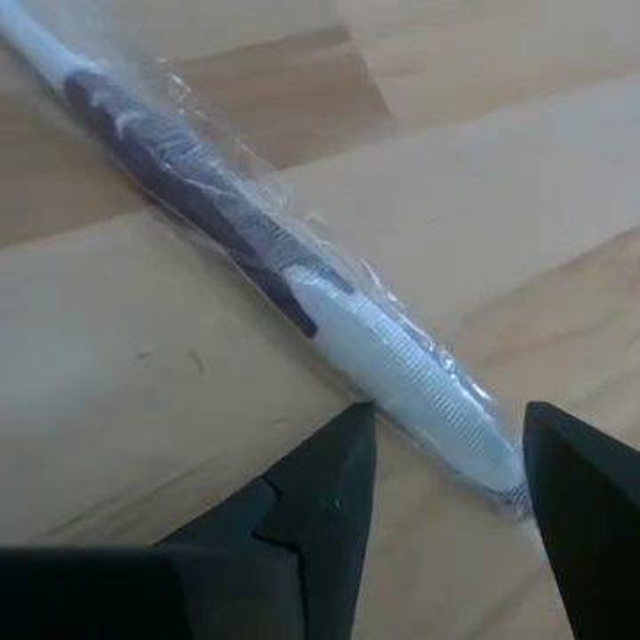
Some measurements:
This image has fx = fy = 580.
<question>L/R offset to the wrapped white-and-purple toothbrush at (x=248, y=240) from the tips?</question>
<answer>0.036m to the left.</answer>
